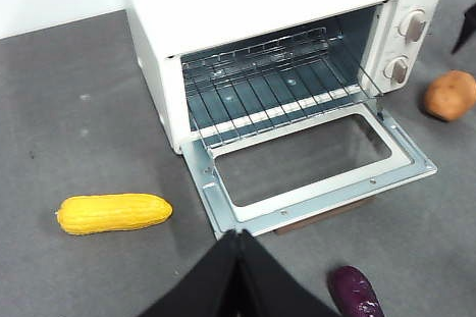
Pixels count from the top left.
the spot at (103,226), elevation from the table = 1 inch
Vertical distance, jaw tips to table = 16 inches
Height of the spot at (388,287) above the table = 0 inches
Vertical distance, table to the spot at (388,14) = 7 inches
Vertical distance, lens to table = 21 inches
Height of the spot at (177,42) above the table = 8 inches
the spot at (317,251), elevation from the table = 0 inches
